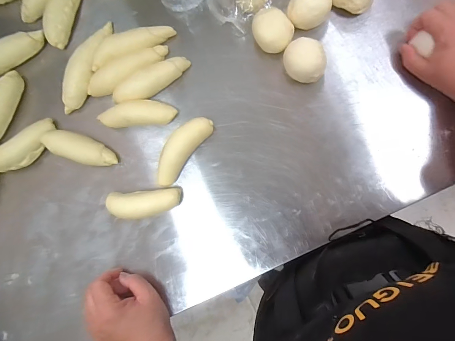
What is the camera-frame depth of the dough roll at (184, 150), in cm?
40.4
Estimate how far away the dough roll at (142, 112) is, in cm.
41.6
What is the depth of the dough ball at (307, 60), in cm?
40.5
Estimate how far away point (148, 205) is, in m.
0.38
